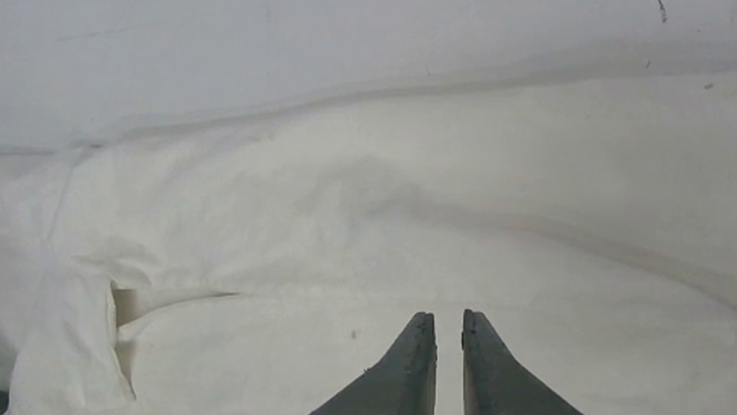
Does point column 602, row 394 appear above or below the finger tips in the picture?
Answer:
below
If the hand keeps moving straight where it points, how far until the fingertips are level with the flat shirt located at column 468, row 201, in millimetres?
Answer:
129
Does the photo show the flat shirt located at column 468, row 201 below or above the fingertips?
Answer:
above
